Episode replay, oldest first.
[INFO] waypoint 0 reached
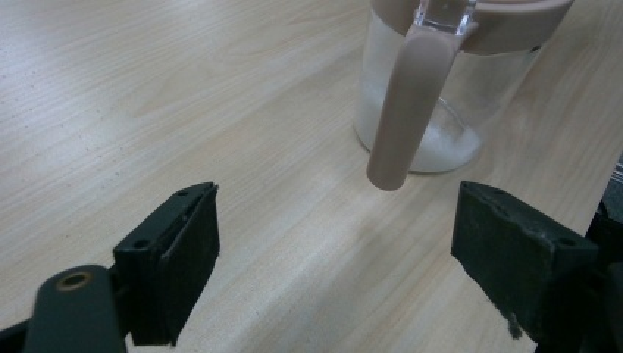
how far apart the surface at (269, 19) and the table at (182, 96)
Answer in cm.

roughly 12.9 centimetres

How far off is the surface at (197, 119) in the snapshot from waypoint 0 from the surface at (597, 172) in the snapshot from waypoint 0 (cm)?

roughly 24.9 centimetres

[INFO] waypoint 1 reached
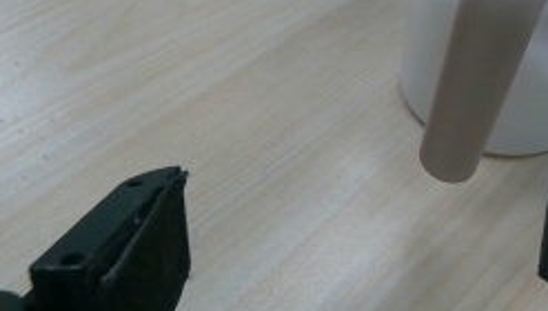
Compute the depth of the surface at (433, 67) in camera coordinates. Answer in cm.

roughly 16.7 centimetres

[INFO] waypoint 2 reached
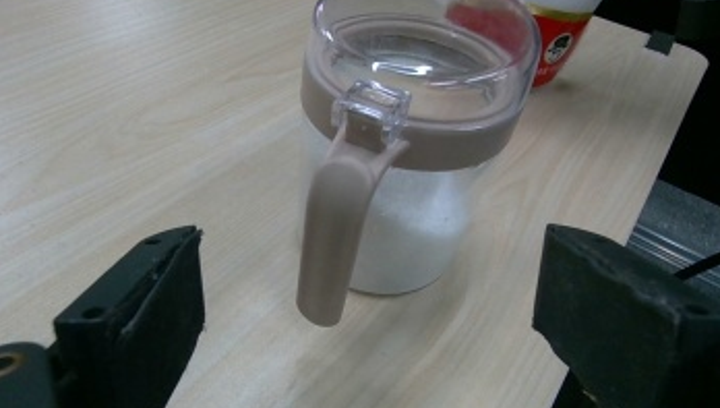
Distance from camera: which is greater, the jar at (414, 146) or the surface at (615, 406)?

the jar at (414, 146)

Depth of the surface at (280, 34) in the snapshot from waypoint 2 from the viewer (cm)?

roughly 37.5 centimetres

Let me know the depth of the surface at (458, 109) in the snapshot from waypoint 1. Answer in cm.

roughly 12.3 centimetres

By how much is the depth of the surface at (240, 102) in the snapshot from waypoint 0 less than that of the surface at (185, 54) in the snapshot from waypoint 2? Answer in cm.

11.0 centimetres

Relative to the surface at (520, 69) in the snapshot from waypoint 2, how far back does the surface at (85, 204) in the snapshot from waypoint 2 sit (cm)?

roughly 5.4 centimetres

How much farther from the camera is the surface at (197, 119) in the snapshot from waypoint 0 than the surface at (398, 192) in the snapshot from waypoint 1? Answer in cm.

3.9 centimetres

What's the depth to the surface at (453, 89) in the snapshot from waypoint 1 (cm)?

roughly 12.1 centimetres

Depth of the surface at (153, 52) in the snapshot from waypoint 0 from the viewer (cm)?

roughly 25.9 centimetres

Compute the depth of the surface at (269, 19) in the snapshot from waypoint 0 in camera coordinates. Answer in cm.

roughly 29.9 centimetres

